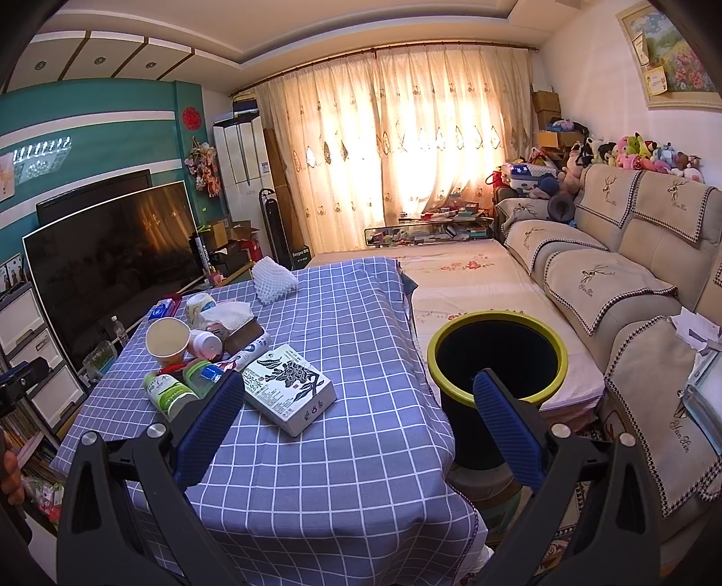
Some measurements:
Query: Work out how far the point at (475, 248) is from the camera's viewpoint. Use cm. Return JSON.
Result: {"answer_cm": 221.0}
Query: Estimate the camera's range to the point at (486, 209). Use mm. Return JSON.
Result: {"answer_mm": 2554}
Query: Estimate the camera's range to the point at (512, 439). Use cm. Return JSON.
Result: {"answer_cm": 7.2}
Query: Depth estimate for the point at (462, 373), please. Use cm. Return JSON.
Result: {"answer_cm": 50.3}
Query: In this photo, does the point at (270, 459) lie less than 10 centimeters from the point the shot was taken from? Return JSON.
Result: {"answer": false}
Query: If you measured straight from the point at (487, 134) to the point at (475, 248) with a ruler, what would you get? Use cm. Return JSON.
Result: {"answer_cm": 129.2}
